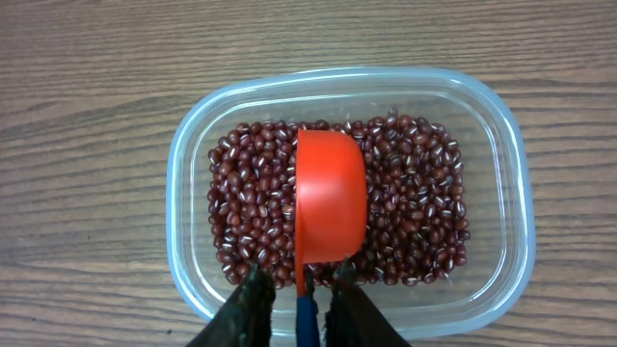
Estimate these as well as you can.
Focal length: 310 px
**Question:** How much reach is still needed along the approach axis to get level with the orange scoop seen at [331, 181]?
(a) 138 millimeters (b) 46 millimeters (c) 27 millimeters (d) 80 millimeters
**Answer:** b

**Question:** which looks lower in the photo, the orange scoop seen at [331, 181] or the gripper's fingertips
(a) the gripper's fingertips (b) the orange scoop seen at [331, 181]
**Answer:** a

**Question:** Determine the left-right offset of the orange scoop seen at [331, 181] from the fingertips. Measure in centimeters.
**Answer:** Right 1.0 centimeters.

